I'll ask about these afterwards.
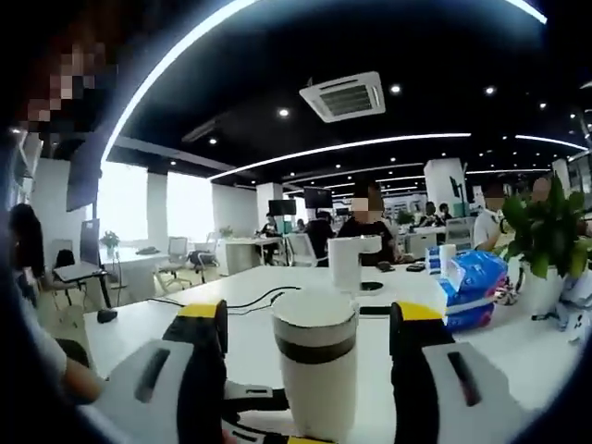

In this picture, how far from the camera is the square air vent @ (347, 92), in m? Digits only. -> 2.10
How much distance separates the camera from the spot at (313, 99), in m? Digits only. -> 2.25
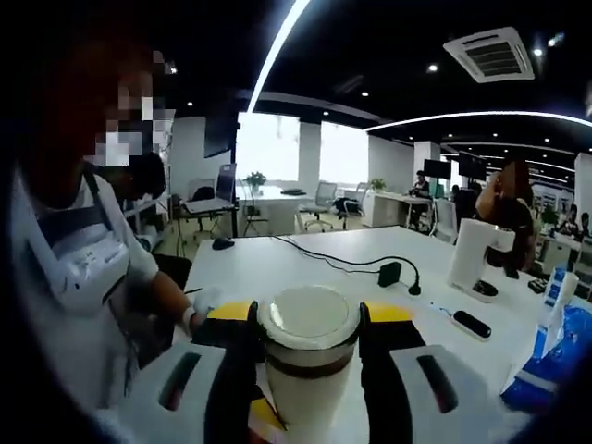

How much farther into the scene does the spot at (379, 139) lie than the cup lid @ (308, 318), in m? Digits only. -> 5.30
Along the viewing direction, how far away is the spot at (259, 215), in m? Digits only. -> 3.12
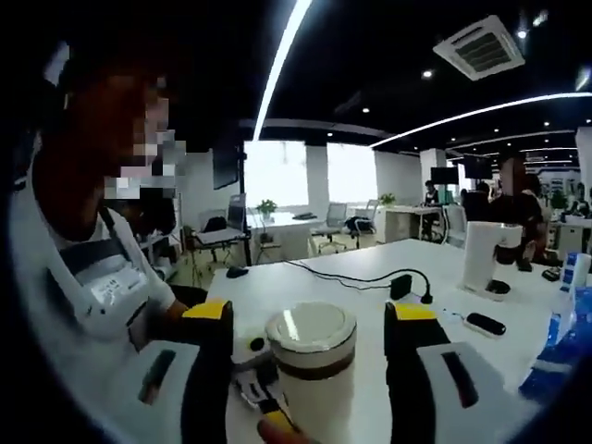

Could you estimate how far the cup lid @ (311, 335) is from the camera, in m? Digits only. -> 0.10
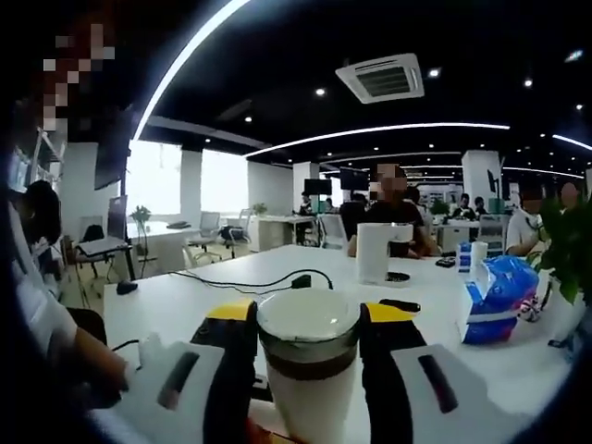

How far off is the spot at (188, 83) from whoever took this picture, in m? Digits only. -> 2.18
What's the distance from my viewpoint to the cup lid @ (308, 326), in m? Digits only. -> 0.08
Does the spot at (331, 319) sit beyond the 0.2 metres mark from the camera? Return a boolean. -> False
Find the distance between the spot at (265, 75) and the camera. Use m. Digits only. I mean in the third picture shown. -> 2.37
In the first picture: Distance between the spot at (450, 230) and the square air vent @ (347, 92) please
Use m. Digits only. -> 2.41
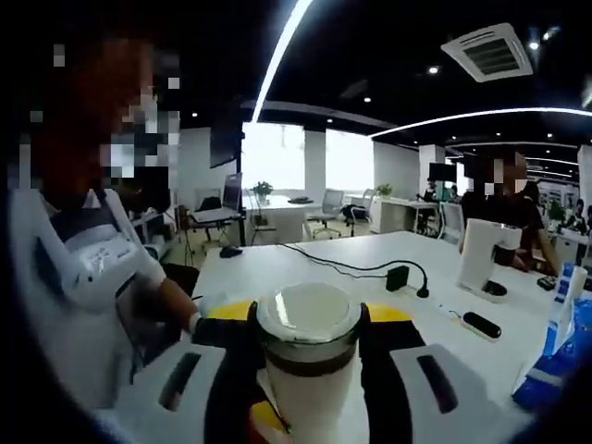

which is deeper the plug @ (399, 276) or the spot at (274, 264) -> spot at (274, 264)
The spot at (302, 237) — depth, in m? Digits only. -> 3.06
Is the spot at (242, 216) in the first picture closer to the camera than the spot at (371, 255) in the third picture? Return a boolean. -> False
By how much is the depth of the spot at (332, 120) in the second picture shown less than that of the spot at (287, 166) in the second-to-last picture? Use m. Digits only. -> 1.46
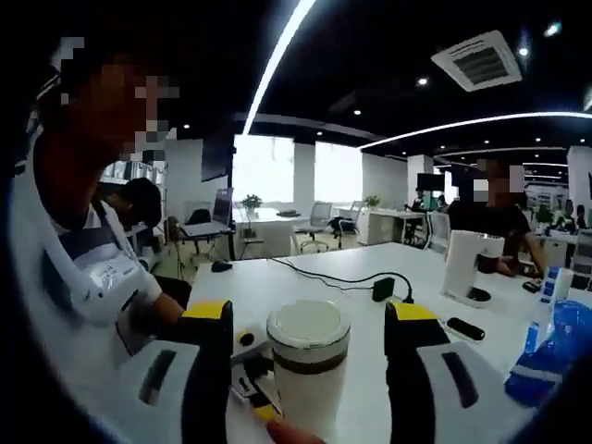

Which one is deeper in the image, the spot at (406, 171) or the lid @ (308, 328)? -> spot at (406, 171)
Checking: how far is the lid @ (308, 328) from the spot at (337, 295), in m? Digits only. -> 0.50
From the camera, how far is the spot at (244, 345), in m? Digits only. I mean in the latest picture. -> 0.21
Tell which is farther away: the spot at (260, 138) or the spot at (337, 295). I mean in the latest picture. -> spot at (260, 138)
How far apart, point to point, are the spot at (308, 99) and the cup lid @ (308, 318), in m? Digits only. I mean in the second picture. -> 4.61
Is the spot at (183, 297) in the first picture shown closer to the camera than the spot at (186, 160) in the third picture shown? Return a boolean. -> True
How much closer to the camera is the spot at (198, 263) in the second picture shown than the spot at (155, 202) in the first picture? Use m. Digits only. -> 3.26
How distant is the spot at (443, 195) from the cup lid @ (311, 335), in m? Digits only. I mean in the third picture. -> 4.34
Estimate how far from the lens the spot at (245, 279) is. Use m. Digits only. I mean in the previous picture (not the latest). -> 0.56
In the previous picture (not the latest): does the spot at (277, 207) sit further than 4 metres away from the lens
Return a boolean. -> False
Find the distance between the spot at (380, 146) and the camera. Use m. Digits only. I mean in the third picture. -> 5.54
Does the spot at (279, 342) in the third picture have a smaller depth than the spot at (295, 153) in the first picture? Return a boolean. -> True
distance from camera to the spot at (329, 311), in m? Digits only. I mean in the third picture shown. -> 0.12
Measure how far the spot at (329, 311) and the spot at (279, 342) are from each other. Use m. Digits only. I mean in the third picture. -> 0.04
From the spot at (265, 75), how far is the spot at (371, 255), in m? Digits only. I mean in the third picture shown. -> 2.91
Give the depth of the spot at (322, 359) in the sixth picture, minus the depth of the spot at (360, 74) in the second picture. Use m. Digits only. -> -2.62
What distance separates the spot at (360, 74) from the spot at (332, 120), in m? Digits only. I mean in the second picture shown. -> 2.50
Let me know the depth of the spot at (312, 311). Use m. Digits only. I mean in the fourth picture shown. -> 0.10
